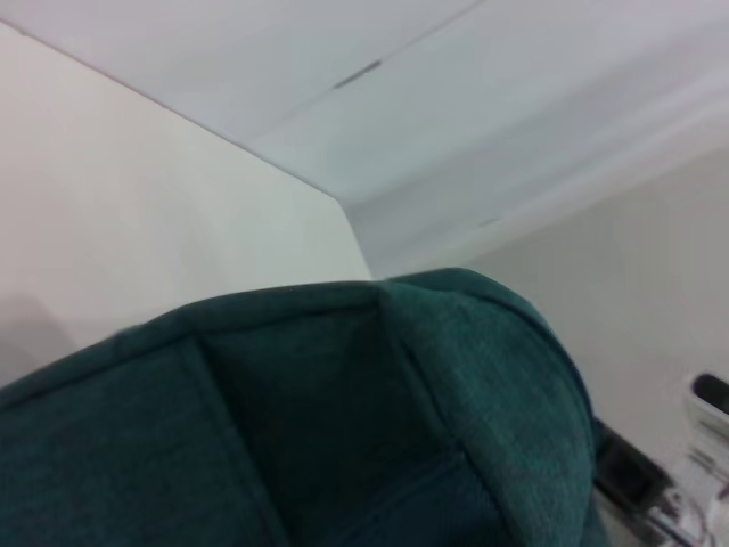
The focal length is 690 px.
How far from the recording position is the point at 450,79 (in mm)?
624

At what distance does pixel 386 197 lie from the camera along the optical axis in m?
0.886

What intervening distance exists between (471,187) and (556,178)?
215mm

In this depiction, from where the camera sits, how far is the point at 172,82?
0.479m

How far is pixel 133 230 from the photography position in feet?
1.343

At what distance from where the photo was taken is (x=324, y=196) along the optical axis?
0.785m

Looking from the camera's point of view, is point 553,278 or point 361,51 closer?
point 361,51

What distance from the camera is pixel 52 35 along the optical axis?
1.295 feet

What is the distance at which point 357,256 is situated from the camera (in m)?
0.819

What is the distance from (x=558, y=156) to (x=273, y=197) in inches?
20.63

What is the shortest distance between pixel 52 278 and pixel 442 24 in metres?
0.347

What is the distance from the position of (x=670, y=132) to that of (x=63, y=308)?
1054 mm

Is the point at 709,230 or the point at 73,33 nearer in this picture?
the point at 73,33

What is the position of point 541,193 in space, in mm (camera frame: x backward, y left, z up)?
(-1179, -312, 141)

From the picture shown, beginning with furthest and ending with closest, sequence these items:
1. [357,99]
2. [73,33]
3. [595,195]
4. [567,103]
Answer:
[595,195]
[567,103]
[357,99]
[73,33]

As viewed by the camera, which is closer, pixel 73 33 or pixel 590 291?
pixel 73 33

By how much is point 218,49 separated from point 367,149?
0.271 m

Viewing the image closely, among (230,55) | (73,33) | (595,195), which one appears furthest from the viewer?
(595,195)

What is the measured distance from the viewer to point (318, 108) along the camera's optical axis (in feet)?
1.928

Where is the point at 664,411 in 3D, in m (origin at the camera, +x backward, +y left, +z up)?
(-1.463, -0.642, -0.284)

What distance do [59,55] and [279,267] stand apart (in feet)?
0.794

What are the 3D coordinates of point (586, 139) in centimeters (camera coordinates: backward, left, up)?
(-97.2, -31.8, 19.0)

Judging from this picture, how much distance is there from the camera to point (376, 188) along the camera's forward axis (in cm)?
83.8
